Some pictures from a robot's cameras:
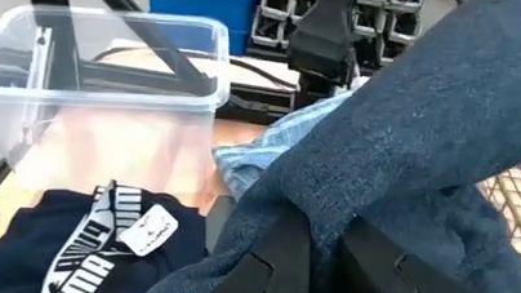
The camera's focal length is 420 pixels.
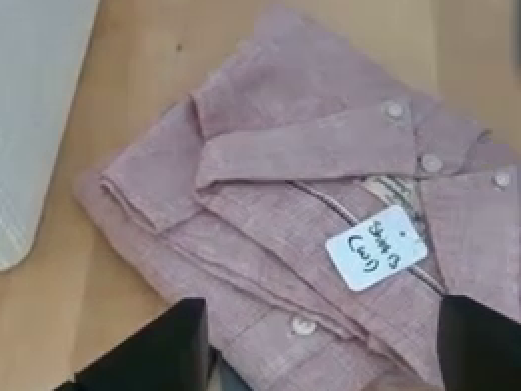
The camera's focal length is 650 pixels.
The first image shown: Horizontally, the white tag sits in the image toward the left.
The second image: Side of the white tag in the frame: right.
